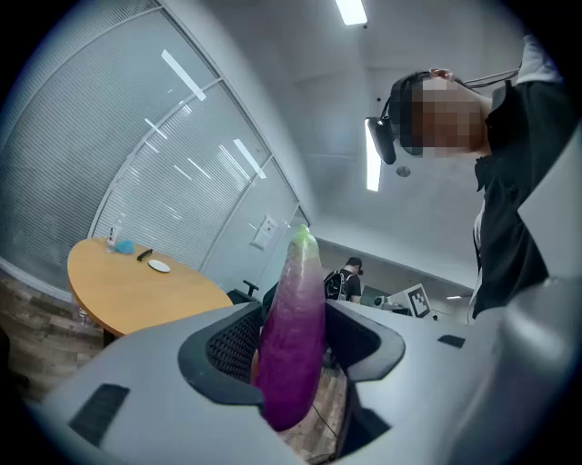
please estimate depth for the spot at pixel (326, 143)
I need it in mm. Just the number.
2040
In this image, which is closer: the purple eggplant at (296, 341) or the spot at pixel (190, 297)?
purple eggplant at (296, 341)
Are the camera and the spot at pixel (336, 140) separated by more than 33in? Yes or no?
yes
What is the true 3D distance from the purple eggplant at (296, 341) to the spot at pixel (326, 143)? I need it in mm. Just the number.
2603
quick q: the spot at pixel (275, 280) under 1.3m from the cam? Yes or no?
no
